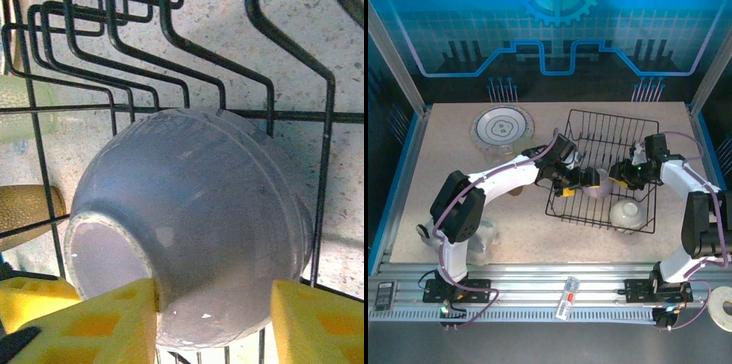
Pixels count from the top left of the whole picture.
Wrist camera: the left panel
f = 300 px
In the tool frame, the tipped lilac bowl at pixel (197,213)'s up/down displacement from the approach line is 21 millimetres up.
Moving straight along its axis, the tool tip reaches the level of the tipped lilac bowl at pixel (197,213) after 14 millimetres.
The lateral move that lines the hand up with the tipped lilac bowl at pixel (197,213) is 6 millimetres to the left.
